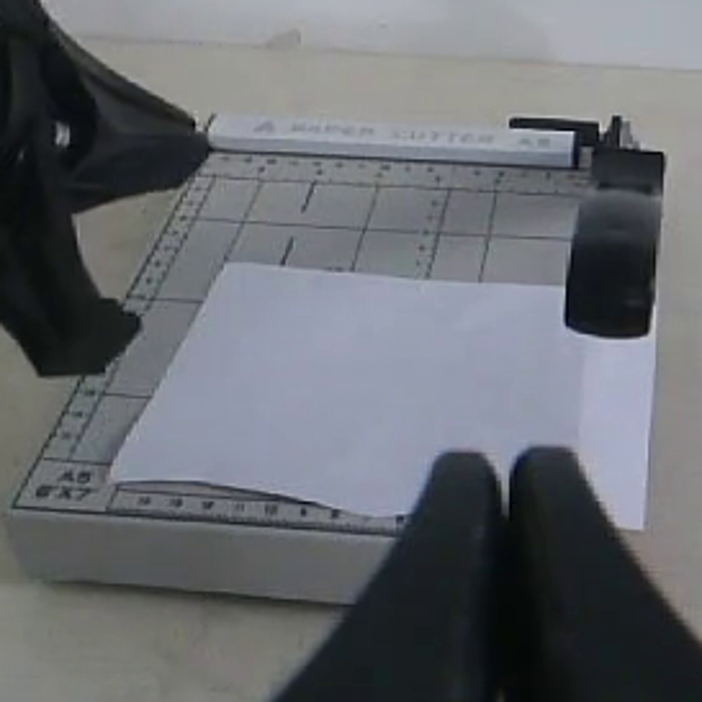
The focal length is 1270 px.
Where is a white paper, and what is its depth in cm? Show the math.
Position in the image: (392, 384)
Edge pixels: (159, 384), (652, 420)
Size in the image = sqrt((652 - 159)^2 + (420 - 384)^2) = 494 px
Actual size ≈ 17.2 cm
Distance = focal length * actual size / size in the image = 1270 * 17.2 / 494 = 44.2 cm
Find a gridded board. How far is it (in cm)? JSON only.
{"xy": [366, 230], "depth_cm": 51.9}
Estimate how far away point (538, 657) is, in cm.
8.6
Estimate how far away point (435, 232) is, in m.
0.516
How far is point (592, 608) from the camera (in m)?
0.088
